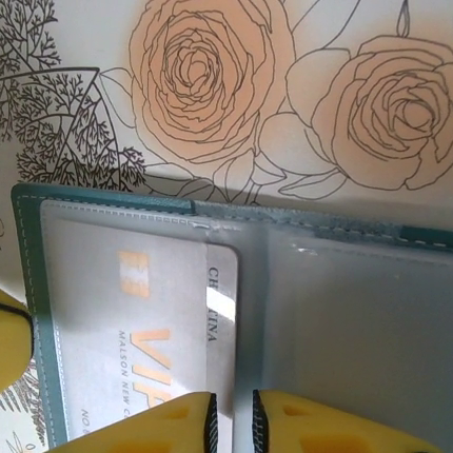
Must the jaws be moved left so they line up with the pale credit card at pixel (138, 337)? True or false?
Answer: true
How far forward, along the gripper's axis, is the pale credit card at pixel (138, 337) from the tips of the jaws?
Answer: about 1.7 cm
